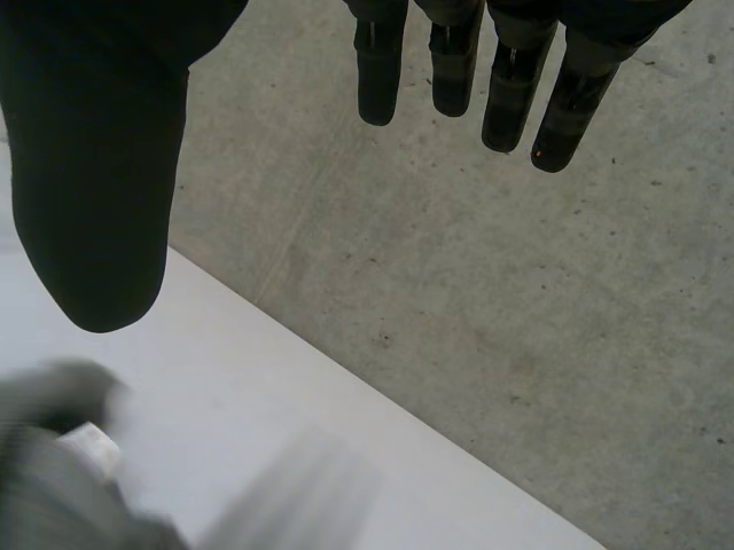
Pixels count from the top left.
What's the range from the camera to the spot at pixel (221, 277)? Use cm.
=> 75.0 centimetres
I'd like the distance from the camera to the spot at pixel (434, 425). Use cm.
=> 67.0 centimetres
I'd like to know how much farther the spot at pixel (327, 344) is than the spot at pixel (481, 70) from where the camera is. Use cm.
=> 10.5 centimetres
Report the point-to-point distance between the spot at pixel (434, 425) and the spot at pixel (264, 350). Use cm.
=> 27.4 centimetres
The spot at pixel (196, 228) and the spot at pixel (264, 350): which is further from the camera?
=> the spot at pixel (196, 228)
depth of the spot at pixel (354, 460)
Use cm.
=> 53.7 centimetres
